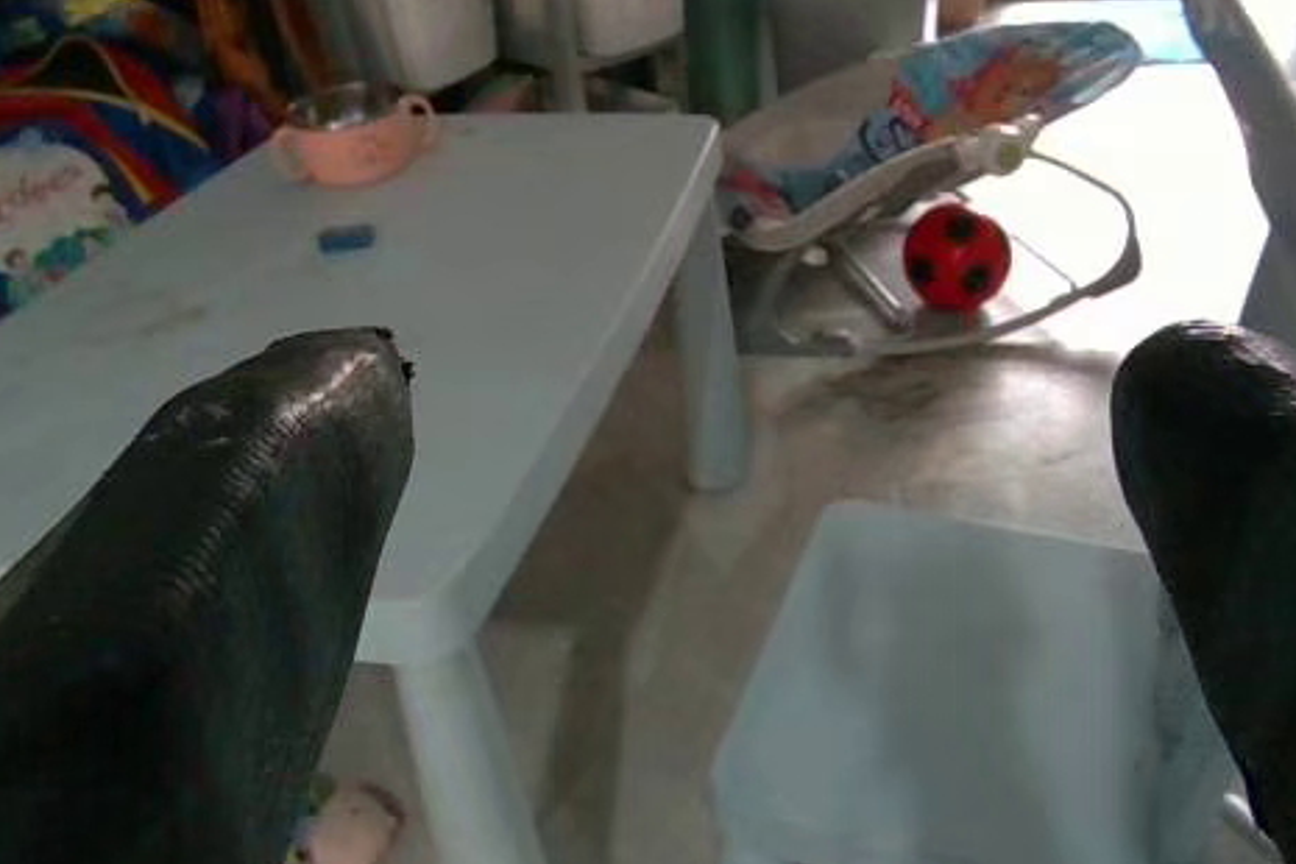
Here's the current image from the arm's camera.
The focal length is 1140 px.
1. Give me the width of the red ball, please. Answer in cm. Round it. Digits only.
14
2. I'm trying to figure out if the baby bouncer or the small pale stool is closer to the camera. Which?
small pale stool
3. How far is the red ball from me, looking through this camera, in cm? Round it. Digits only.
143
